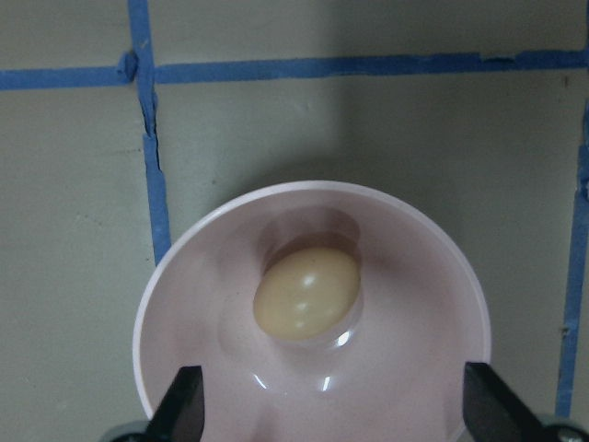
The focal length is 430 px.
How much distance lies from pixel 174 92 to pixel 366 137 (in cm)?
10.4

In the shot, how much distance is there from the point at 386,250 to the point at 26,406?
0.763ft

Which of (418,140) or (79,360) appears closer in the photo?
(418,140)

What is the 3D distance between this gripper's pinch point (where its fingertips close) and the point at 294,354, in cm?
8.7

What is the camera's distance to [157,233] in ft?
0.777

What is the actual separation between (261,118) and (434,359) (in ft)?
0.490

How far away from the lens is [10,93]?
0.219 meters

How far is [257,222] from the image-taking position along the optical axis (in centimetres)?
21.5

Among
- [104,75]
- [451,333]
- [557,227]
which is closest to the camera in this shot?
[451,333]

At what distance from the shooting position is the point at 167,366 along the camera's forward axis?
0.194 m

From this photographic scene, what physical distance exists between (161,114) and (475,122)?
16.7cm

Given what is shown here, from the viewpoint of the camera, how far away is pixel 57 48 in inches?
8.49

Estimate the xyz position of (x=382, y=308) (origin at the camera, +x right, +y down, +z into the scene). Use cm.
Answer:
(4.7, 4.7, 23.4)

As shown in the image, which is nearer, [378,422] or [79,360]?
[378,422]

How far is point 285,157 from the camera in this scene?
0.231m

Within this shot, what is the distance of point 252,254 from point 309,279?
1.53 inches

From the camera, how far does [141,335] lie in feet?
0.571

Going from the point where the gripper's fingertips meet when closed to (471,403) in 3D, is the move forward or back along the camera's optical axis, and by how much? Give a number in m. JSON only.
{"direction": "back", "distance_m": 0.021}

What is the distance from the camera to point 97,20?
21.4cm

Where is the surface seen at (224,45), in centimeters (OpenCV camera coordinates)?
(-3.7, -9.0, 21.8)

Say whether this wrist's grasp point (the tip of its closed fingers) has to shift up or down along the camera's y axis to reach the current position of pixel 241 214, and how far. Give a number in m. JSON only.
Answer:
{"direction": "up", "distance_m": 0.061}

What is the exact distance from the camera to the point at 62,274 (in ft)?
0.786

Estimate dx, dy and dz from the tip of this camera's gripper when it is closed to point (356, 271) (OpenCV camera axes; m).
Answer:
(0.018, -0.033, 0.057)

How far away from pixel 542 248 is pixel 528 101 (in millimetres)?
83

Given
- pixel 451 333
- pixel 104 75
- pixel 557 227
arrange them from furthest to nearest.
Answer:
pixel 557 227, pixel 104 75, pixel 451 333

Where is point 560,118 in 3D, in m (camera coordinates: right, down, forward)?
(0.142, -0.057, 0.230)

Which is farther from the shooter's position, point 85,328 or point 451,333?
point 85,328
